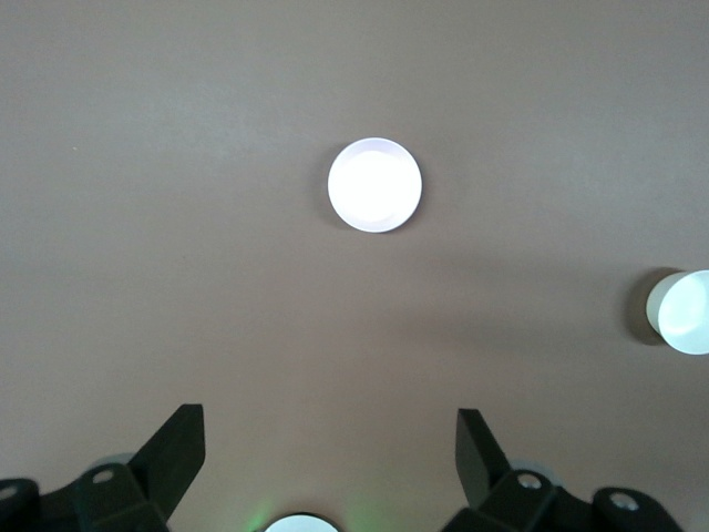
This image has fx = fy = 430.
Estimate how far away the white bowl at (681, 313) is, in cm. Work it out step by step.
True span ≈ 10.6 cm
Opposite edges: (676, 272), (676, 349)
Span in pixels = 349 - 272 = 77 px
Distance from the camera = focal length · true span / span in pixels = 430 · 10.6 / 77 = 59.2 cm
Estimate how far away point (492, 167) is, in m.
0.592
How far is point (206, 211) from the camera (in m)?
0.604
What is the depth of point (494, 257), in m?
0.613
